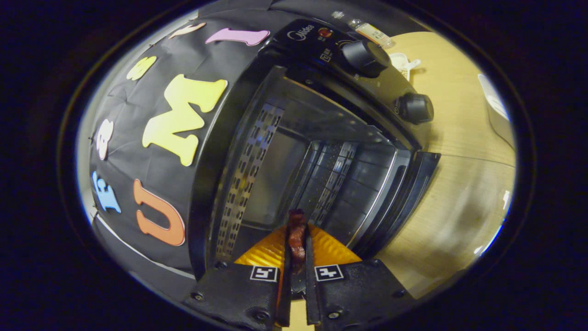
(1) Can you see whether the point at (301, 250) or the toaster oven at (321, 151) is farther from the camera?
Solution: the toaster oven at (321, 151)
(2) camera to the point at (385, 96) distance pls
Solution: 9.3 cm
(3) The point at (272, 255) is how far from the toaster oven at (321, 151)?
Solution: 21.4 cm
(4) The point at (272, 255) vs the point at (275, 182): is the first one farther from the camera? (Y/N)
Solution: N
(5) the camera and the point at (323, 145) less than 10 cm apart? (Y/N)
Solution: N
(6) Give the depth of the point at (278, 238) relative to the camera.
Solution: 10.7 cm
